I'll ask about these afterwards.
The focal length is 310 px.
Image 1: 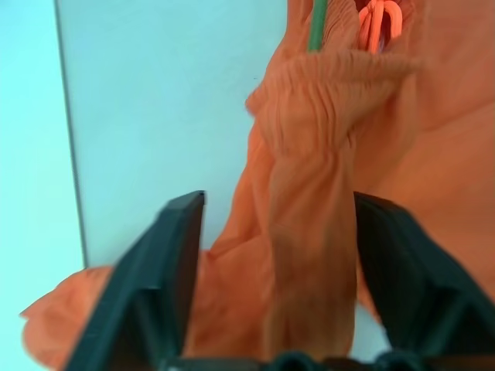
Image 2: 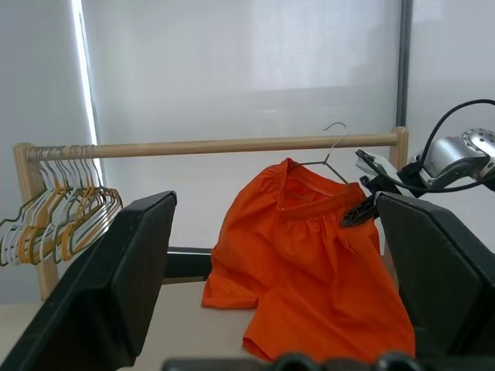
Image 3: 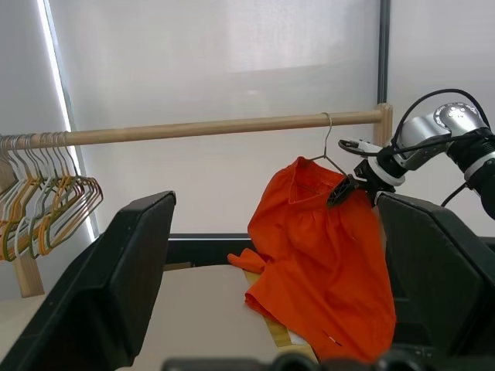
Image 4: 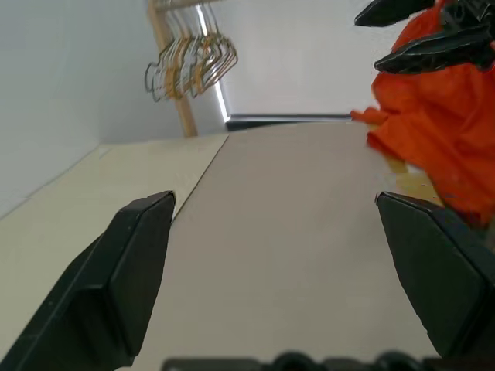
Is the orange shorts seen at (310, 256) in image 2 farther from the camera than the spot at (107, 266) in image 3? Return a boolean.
True
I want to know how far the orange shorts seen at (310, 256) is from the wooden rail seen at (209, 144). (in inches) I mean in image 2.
13.0
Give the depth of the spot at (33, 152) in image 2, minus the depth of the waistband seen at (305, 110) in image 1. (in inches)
21.2
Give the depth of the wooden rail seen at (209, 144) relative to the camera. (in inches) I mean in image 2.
27.4
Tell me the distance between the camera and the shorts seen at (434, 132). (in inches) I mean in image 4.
23.5
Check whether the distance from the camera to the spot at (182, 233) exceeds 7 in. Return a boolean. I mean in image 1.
False
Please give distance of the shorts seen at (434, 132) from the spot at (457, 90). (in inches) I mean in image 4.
3.4
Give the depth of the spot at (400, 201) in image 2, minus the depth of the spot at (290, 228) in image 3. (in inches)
-20.8
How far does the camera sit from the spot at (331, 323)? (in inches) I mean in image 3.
20.7
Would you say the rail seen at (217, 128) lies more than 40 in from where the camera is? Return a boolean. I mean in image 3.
False
